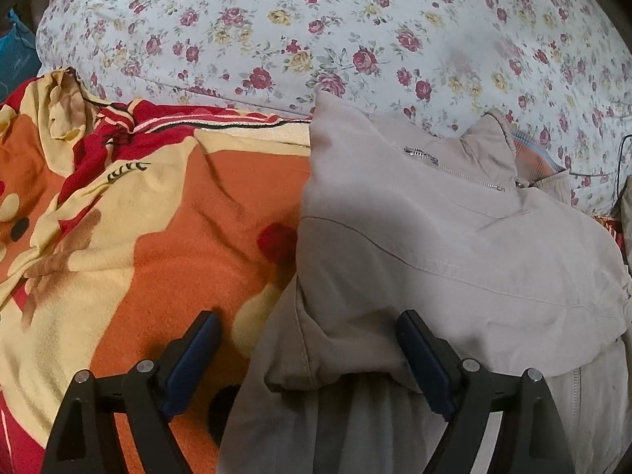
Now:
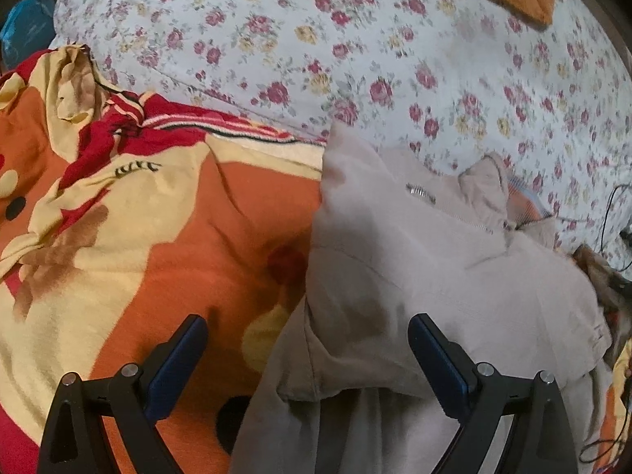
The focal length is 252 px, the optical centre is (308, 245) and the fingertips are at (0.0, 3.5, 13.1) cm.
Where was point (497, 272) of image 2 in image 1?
[512, 232]
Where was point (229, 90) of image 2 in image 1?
[212, 84]
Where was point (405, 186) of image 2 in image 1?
[402, 150]
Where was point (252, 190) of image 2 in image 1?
[241, 175]
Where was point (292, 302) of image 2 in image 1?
[284, 281]
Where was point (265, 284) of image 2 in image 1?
[255, 264]
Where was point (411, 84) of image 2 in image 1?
[394, 49]
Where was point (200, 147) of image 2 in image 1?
[188, 142]
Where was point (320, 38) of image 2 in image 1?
[294, 18]
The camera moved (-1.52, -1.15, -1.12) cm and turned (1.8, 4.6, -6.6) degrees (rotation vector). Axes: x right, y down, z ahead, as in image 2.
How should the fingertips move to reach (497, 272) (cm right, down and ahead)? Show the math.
Match in image 1: (512, 232)
Lens distortion: too large to triangulate
Depth by eye ≈ 16.3 cm
Right of the camera ≈ 15.4 cm
Down from the camera ≈ 2.2 cm
From the fingertips = (right, down, depth) − fingertips = (15.4, 2.2, 16.3) − (0.0, 3.5, 13.1) = (15.4, -1.3, 3.2) cm
Between the fingers? no
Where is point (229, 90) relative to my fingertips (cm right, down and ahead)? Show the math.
Match in image 1: (212, 84)
Lens distortion: too large to triangulate
Depth by eye ≈ 23.4 cm
Right of the camera ≈ -8.8 cm
Down from the camera ≈ -17.4 cm
From the fingertips = (right, down, depth) − fingertips = (-8.8, -17.4, 23.4) − (0.0, 3.5, 13.1) = (-8.8, -20.9, 10.3) cm
Between the fingers? no
